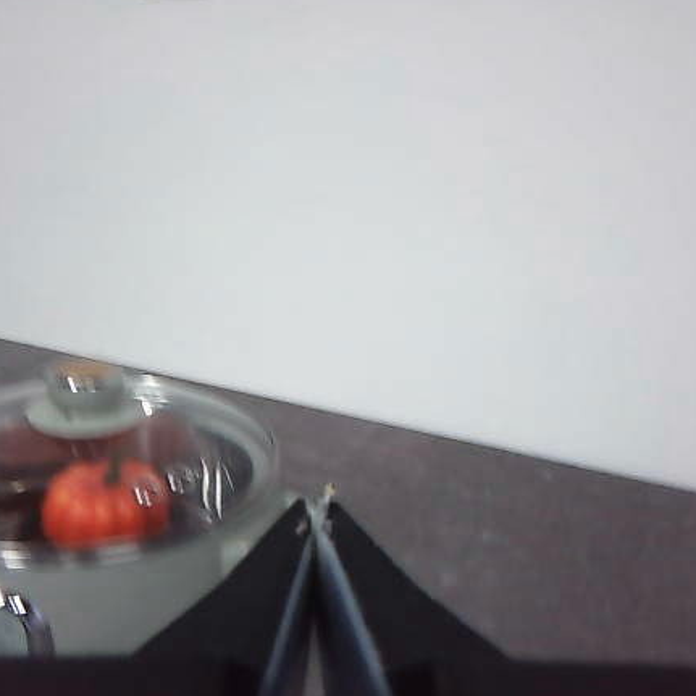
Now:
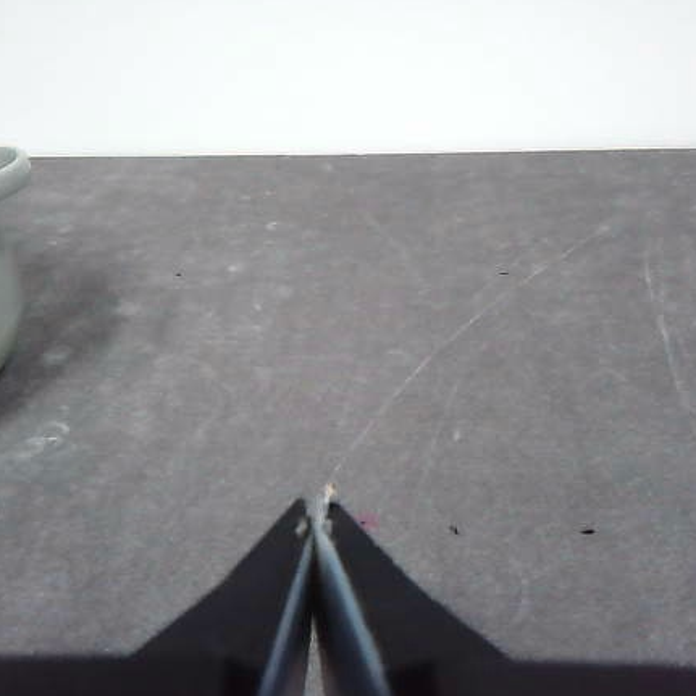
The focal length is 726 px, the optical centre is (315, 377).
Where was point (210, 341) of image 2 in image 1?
hidden
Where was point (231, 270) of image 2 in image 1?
[446, 585]
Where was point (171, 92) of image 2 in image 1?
[423, 381]
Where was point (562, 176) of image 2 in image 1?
out of view
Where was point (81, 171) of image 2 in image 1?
[333, 429]
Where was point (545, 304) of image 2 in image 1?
out of view
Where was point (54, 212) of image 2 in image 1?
[306, 472]
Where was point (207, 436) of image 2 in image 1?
out of view
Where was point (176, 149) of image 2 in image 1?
[416, 423]
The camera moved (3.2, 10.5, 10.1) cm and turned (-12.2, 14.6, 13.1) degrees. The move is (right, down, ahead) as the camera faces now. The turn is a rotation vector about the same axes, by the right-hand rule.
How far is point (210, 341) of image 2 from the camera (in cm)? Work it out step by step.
In image 1: hidden, so can't triangulate
Depth ≈ 43.1 cm
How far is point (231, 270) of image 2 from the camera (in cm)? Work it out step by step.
In image 1: (446, 585)
Lens distortion: small
Corrected for the turn = (446, 585) rotated by (12.2, -14.6, -13.1) degrees = (283, 411)
Shift in y = 411 − 270 = 141 px
Pixels from centre = 411 − 377 = 34 px
Depth = (focal length × move down − pixels from centre × move ahead) / shift = (726 × 10.5 − 34 × 10.1) / 141 = (7623 − 343.4) / 141 = 7279.6 / 141 = 51.6 cm
